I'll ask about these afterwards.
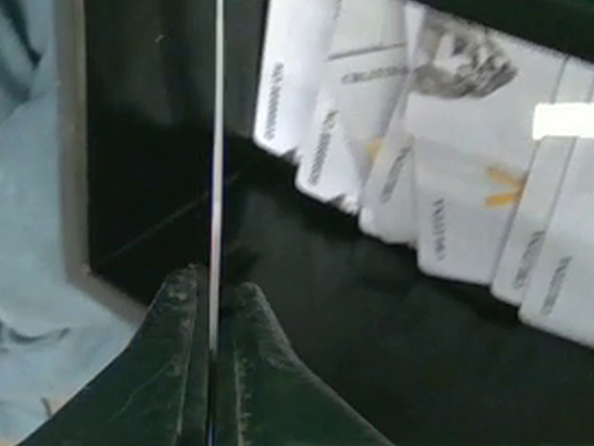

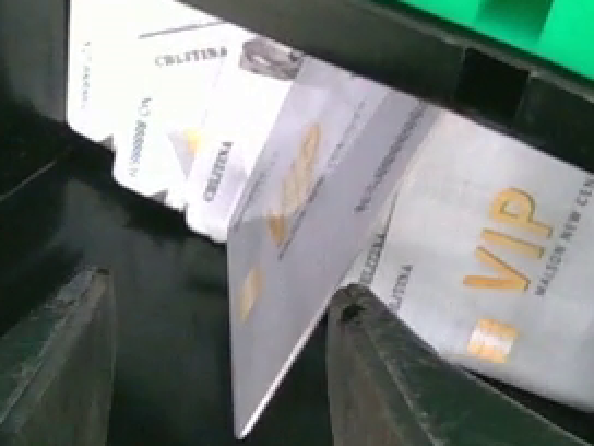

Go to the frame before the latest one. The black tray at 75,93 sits twenty-one centimetres from the camera.
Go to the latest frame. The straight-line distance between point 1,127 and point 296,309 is nine centimetres.
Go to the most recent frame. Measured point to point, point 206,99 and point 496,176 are six centimetres apart.
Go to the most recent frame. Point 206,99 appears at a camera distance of twenty centimetres.
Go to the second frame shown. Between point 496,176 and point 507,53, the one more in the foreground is point 507,53.
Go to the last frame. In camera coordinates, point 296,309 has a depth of seventeen centimetres.
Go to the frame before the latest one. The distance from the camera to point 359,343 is twenty-four centimetres.
